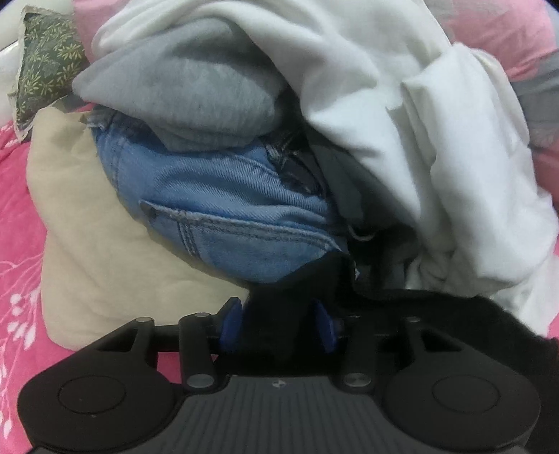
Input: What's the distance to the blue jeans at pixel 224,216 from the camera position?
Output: Close to 12.2 cm.
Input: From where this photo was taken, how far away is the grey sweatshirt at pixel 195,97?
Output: Close to 11.1 cm.
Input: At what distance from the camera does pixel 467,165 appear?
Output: 10.8 cm, roughly.
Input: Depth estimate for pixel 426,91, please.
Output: 11.2 cm, roughly.
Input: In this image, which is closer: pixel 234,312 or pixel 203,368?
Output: Pixel 203,368, it seems.
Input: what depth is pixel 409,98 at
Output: Depth: 12.0 cm.
